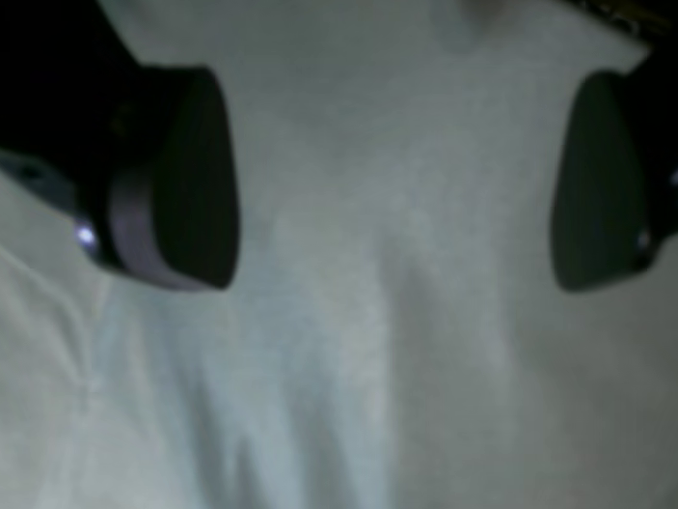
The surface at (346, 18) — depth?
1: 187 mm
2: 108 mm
1

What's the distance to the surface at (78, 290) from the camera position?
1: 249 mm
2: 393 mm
1

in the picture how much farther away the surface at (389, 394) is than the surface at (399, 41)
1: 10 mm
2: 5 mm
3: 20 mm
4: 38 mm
4

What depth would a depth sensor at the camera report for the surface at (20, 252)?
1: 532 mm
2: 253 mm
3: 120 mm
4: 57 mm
2

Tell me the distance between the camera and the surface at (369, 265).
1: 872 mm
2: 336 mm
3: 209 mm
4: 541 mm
3

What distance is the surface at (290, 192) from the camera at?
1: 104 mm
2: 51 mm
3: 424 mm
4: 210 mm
4

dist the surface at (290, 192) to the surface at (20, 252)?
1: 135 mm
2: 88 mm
1

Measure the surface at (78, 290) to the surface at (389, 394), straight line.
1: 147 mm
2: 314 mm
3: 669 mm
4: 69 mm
1

